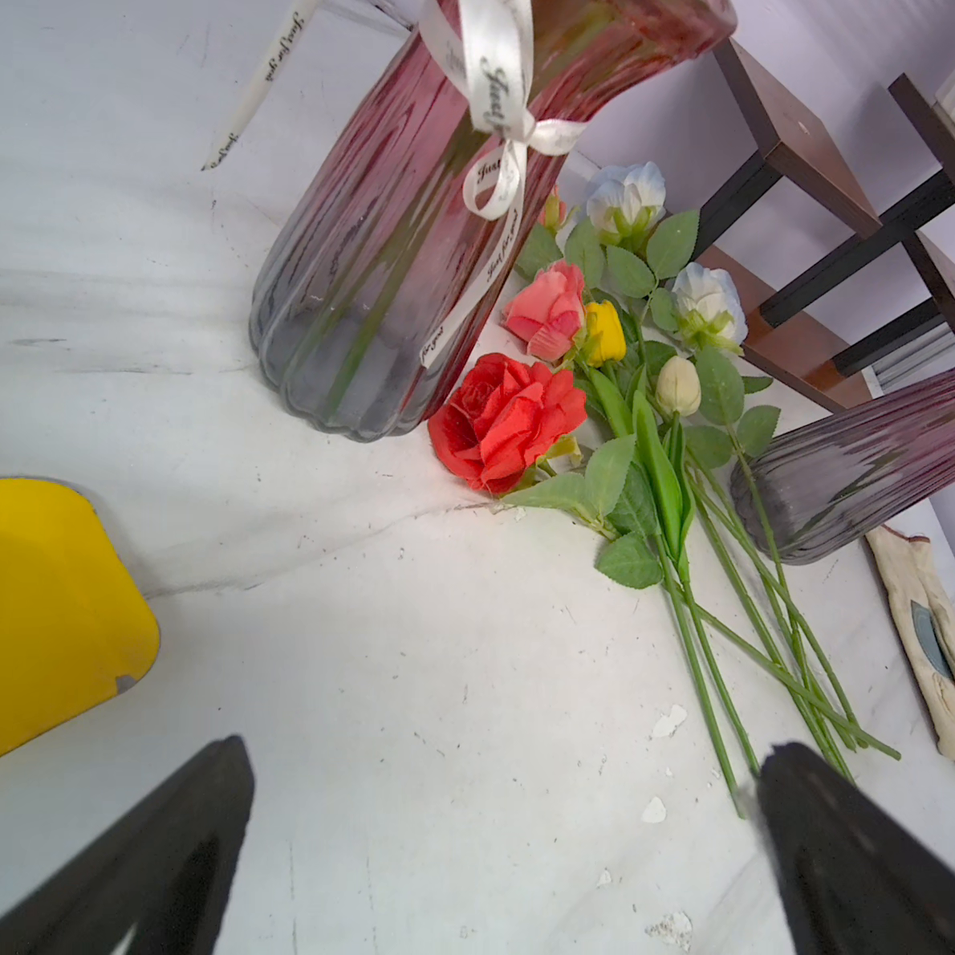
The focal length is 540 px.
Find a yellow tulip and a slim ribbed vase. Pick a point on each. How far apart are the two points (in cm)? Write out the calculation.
Yellow tulip: at (603, 327), depth ≈ 39.2 cm
Slim ribbed vase: at (844, 471), depth ≈ 40.0 cm
Offset in the image plane ≈ 20.5 cm
Depth offset = 40.0 − 39.2 = 0.8 cm
Straight-line distance = √(offset in the image plane² + depth offset²) = √(20.5² + 0.8²) = 20.5 cm
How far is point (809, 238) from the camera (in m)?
0.67
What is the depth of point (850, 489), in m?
0.40
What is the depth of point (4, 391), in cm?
20.4
